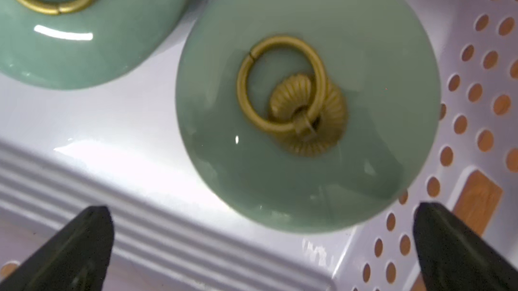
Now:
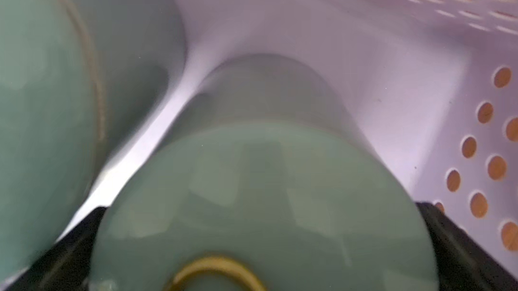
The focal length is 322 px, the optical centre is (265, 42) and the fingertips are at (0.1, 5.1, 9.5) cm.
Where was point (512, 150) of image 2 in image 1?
[503, 43]
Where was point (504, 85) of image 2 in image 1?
out of view
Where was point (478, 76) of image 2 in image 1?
out of view
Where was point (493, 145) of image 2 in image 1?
[487, 45]
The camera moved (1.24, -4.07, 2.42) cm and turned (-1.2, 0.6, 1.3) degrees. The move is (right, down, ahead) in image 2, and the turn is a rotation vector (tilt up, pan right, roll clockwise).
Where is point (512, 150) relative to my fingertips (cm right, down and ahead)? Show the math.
Match in image 1: (503, 43)
Lens distortion: small
With the camera's turn undone = (503, 43) rotated by (1.2, -0.6, -1.3) degrees = (498, 31)
Shift in y = 31 − 150 = -119 px
Pixels from centre = 31 − 42 = -11 px
Depth = (focal length × move down − pixels from centre × move ahead) ÷ shift = (322 × (-4.07) − (-11) × 2.42) ÷ (-119) = (-1310.54 − (-26.62)) ÷ (-119) = -1283.92 ÷ (-119) = 10.8 cm
Right of the camera ≈ 8.3 cm
Down from the camera ≈ 3.4 cm
From the fingertips = (right, down, depth) − fingertips = (8.3, 3.4, 10.8) − (0.1, 5.1, 9.5) = (8.2, -1.7, 1.3) cm
Between the fingers? no
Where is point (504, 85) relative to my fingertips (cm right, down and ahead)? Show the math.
Match in image 1: out of view, so can't triangulate
Depth by eye ≈ 12.6 cm
Right of the camera = (x − centre x) × depth ÷ focal length = (504 − 265) × 12.6 ÷ 322 = 9.4 cm
Down from the camera = (y − centre y) × depth ÷ focal length = (85 − 42) × 12.6 ÷ 322 = 1.7 cm
From the fingertips = (right, down, depth) − fingertips = (9.4, 1.7, 12.6) − (0.1, 5.1, 9.5) = (9.3, -3.4, 3.1) cm
Between the fingers? no
